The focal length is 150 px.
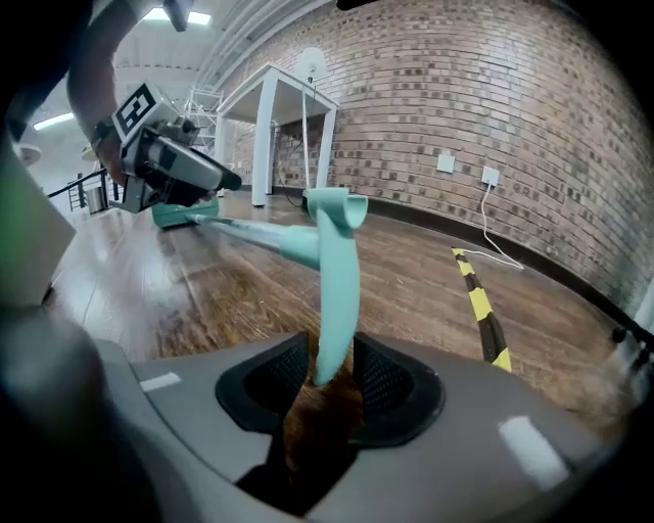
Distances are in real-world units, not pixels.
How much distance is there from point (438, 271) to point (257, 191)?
2.684 feet

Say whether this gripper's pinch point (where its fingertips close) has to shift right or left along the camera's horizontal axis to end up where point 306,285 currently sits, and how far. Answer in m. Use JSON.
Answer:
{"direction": "left", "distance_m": 0.027}

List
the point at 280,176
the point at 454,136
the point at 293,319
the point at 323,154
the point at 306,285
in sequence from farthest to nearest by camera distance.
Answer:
the point at 280,176 → the point at 323,154 → the point at 454,136 → the point at 306,285 → the point at 293,319

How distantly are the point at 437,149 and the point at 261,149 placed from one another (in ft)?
3.05

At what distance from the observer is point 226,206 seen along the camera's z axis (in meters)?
0.70

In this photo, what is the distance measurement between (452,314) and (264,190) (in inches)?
34.09

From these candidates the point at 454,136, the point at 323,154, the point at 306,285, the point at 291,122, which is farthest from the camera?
the point at 291,122

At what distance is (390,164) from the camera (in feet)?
2.69

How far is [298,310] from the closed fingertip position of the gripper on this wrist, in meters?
0.07

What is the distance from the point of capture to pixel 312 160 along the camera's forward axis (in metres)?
1.13

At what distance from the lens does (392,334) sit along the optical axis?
0.479 feet

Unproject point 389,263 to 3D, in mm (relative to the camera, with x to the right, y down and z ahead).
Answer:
(122, 7, 307)

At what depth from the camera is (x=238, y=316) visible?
147mm

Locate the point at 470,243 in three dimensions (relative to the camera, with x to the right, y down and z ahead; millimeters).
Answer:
(752, -87, 662)

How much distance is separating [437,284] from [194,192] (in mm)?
426

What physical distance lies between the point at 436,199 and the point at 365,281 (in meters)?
0.83

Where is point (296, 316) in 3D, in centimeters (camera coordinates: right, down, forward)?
(-3.7, 6.2, 16.1)

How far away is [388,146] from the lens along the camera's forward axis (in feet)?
2.58

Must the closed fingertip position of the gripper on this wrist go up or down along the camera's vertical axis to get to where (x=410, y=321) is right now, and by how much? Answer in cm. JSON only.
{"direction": "down", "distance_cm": 2.0}

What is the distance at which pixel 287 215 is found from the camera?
624 mm

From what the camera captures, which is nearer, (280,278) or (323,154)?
(280,278)

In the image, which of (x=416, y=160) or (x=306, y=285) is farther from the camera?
(x=416, y=160)

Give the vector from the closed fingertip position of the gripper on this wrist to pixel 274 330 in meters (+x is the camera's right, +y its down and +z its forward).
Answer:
(-0.048, 0.017, 0.033)

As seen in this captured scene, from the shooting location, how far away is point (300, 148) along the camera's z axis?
115.0 cm

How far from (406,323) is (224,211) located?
76.2cm

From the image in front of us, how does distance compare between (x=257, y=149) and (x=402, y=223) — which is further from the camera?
(x=402, y=223)

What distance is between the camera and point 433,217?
0.77m
